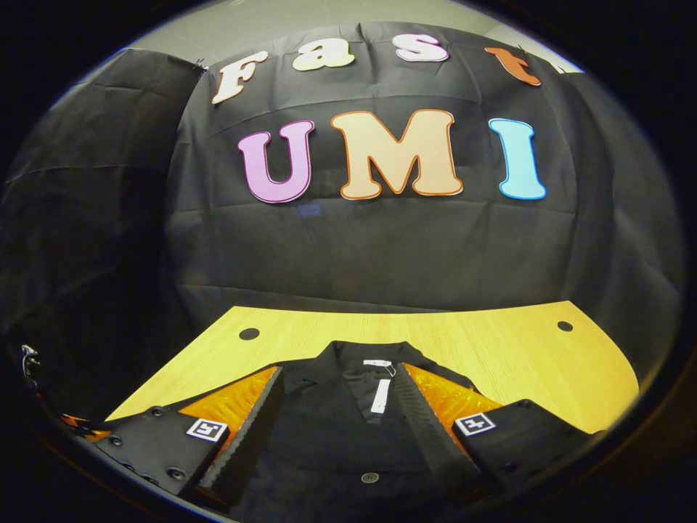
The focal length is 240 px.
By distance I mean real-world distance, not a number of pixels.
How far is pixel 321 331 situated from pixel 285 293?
29.5cm

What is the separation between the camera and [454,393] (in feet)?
0.313

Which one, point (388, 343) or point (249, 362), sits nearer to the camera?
point (249, 362)

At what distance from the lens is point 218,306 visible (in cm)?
89.5

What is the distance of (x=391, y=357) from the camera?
424 mm

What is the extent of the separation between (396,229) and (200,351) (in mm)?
638

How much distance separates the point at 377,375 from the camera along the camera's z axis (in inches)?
14.99

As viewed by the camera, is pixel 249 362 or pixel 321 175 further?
pixel 321 175

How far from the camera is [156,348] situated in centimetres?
75.5

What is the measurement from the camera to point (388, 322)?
0.591 metres

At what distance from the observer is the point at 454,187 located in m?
0.599

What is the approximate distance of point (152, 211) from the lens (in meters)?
0.709

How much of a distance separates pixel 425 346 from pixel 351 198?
0.490 meters

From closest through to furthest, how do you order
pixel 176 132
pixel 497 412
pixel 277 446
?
pixel 497 412, pixel 277 446, pixel 176 132

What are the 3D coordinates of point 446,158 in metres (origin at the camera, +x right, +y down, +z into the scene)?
(0.277, -0.333, 0.580)

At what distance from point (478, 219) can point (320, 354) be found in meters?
0.572

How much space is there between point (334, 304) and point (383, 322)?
0.232 meters

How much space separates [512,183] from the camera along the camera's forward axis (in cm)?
54.1

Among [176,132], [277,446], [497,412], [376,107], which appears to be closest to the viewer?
[497,412]

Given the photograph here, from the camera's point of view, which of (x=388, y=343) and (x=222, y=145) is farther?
(x=222, y=145)

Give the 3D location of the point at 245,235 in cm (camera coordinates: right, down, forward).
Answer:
(-35.7, -11.1, 78.5)

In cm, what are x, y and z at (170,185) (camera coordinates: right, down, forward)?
(-72.1, -38.5, 74.0)

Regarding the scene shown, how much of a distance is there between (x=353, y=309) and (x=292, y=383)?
16.50 inches
